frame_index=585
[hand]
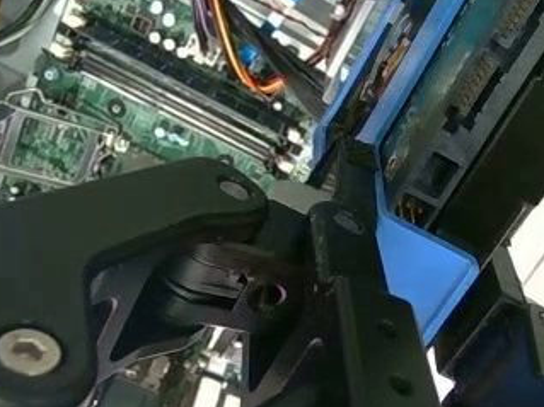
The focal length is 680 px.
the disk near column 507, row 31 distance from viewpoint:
11 centimetres
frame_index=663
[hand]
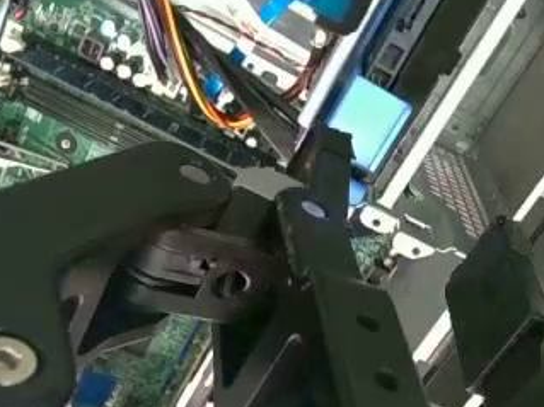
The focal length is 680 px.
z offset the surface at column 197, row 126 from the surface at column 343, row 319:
28 centimetres
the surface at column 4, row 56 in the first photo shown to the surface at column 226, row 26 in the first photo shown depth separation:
9 centimetres
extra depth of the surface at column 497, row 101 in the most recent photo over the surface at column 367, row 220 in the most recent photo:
13 centimetres
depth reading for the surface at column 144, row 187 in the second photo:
10 centimetres
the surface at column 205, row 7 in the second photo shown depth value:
37 centimetres
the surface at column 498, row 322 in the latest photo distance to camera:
12 centimetres
